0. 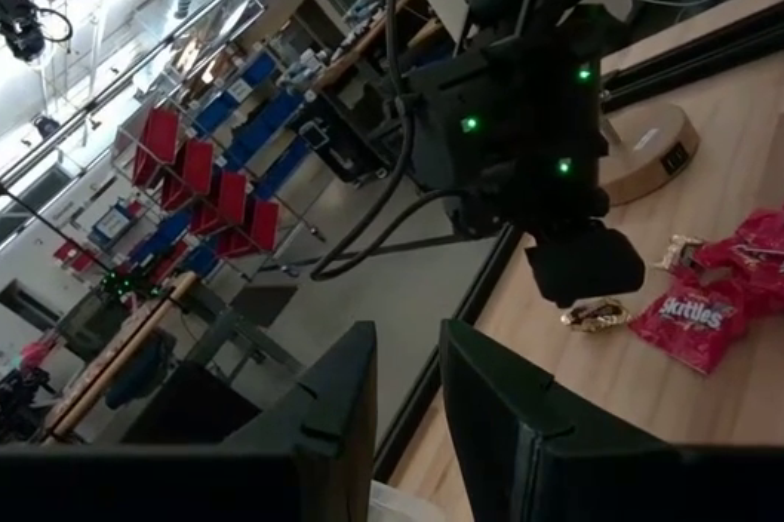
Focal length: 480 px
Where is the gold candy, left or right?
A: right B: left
A
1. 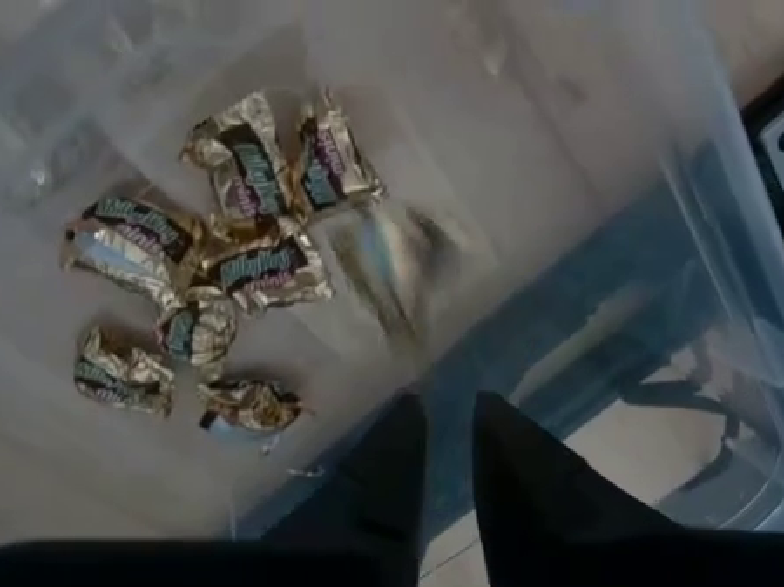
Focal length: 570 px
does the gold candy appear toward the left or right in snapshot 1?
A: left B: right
A
